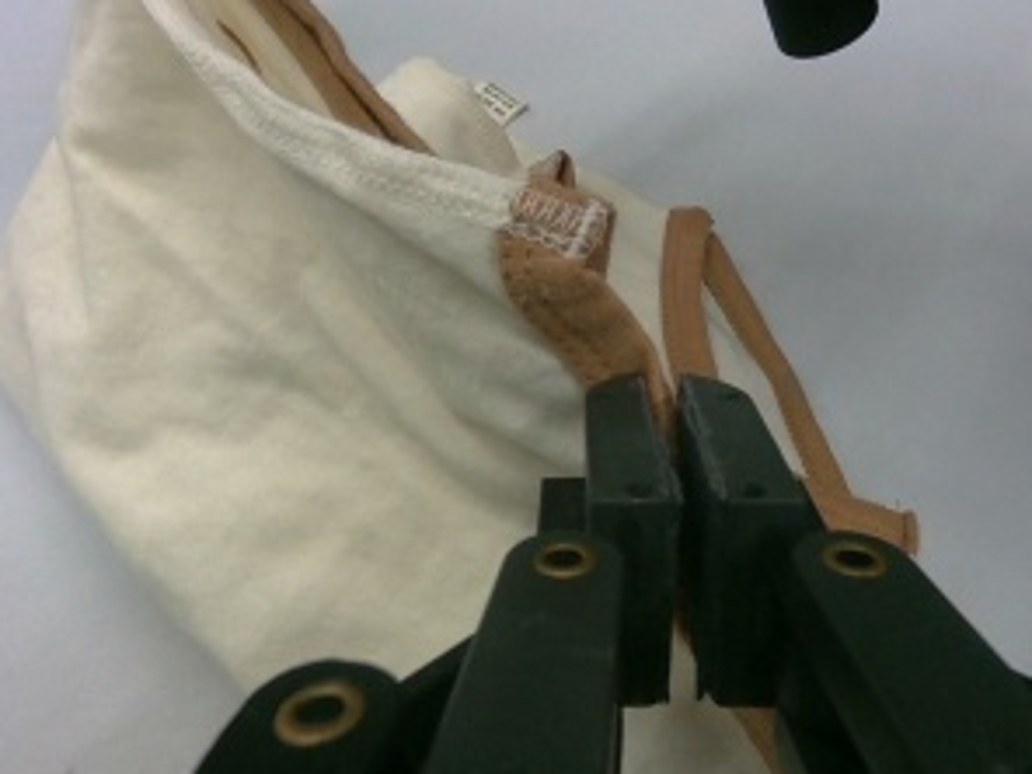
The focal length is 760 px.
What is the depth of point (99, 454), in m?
0.164
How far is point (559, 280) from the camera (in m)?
0.108
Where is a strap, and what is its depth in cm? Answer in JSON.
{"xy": [699, 266], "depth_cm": 21.2}
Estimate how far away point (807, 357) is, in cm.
21.6
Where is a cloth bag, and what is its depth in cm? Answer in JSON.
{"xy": [319, 298], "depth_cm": 16.6}
